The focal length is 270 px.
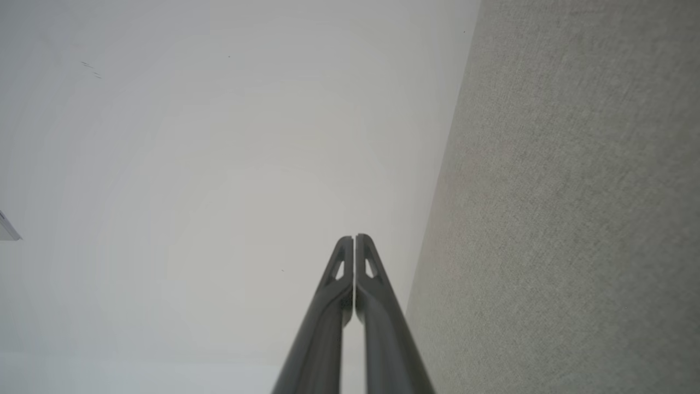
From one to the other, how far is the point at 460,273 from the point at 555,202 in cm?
15.3

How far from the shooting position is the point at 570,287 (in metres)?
0.16

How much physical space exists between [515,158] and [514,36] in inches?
4.17

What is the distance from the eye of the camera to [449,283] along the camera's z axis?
32.9 centimetres

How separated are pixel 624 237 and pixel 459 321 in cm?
20.6

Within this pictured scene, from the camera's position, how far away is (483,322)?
0.802ft

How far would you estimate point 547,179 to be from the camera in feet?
0.58

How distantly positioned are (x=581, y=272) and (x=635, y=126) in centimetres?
8.1

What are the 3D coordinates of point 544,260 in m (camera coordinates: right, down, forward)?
(0.128, 0.043, 0.176)

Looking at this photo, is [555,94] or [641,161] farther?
[555,94]

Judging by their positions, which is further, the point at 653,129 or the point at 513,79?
the point at 513,79

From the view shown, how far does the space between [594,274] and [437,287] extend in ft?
0.80

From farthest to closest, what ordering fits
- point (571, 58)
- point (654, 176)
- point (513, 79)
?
point (513, 79) → point (571, 58) → point (654, 176)

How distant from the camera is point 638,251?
0.12 m

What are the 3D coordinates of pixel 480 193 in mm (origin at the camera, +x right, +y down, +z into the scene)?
(128, -1, 265)

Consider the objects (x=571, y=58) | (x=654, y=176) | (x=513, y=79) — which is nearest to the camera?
(x=654, y=176)

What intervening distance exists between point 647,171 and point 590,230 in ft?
0.13

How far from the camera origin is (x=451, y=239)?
33.3 centimetres

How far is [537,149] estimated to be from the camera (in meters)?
0.19

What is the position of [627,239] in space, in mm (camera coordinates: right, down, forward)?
(133, 21, 125)

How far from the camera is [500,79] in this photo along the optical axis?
242 millimetres

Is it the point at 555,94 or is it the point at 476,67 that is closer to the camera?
the point at 555,94

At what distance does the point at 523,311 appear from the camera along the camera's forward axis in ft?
0.64
